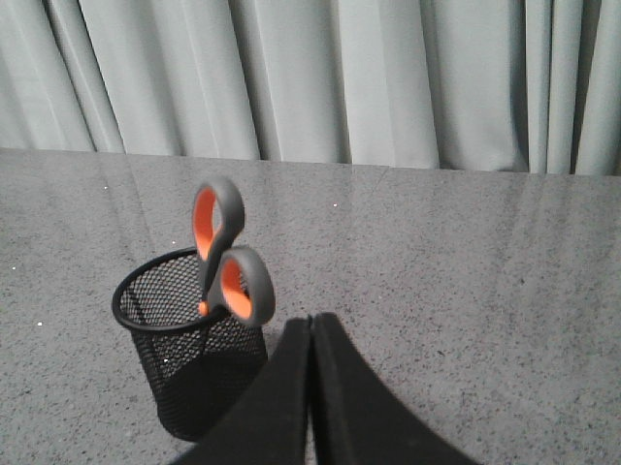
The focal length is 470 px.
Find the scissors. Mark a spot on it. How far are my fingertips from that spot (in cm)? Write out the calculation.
Where the fingertips would meet: pixel (316, 351), depth ≈ 11.7 cm
Scissors: pixel (234, 276), depth ≈ 24.4 cm
Forward = object depth - fingertip depth = 24.4 - 11.7 = 12.7 cm
Right of the fingertips ≈ -4.2 cm
Down from the fingertips ≈ -0.4 cm
Distance = sqrt(forward^2 + right^2 + down^2) = sqrt(12.7^2 + (-4.2)^2 + (-0.4)^2) = 13.4 cm
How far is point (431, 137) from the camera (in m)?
0.677
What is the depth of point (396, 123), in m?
0.663
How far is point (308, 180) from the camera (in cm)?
67.1
